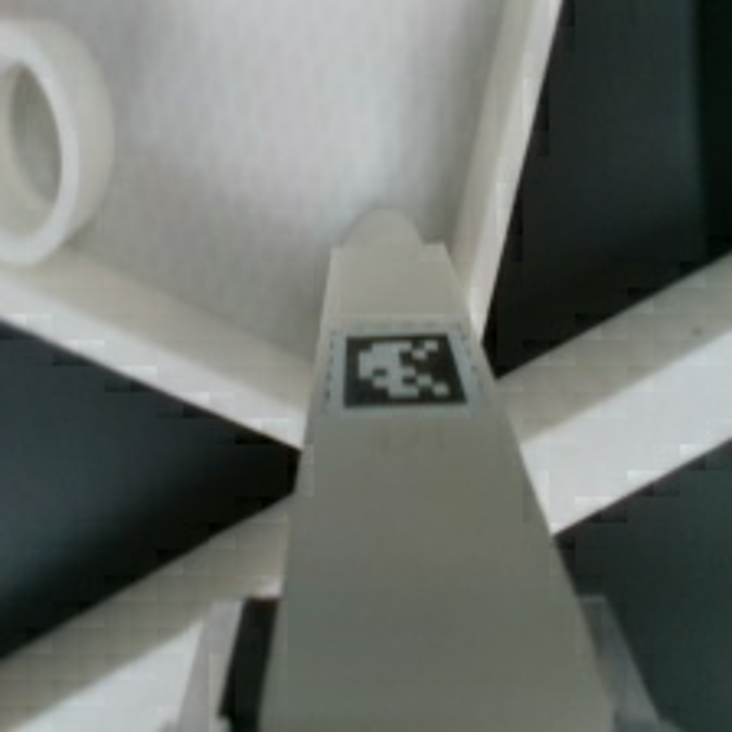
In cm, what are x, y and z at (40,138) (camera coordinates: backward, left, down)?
(-15.5, 9.9, -3.7)

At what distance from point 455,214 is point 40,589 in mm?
165

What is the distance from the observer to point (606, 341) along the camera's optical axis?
0.557ft

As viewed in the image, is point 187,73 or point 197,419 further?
point 197,419

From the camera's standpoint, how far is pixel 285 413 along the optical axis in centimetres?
15.5

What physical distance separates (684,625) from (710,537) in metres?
0.023

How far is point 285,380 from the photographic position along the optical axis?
0.163 meters

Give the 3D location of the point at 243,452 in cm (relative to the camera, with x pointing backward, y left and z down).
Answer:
(-18.2, 4.5, 1.8)

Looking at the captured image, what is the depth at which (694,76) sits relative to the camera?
166 millimetres

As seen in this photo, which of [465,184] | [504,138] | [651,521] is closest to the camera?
[504,138]

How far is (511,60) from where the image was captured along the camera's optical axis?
14.8 cm

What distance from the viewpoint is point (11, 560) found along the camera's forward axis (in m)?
0.184

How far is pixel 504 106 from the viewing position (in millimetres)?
147

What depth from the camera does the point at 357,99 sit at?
160 millimetres

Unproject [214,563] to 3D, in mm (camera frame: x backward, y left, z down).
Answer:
(-172, 52, 38)

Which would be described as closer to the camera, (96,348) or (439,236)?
(96,348)

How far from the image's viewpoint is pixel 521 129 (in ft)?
0.472

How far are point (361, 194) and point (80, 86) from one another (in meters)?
0.081

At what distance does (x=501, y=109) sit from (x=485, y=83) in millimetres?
15

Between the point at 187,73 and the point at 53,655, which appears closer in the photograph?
the point at 187,73

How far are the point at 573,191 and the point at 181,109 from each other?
126 mm

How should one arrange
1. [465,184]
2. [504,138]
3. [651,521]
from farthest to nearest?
[651,521], [465,184], [504,138]

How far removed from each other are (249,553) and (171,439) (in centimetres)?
3.8
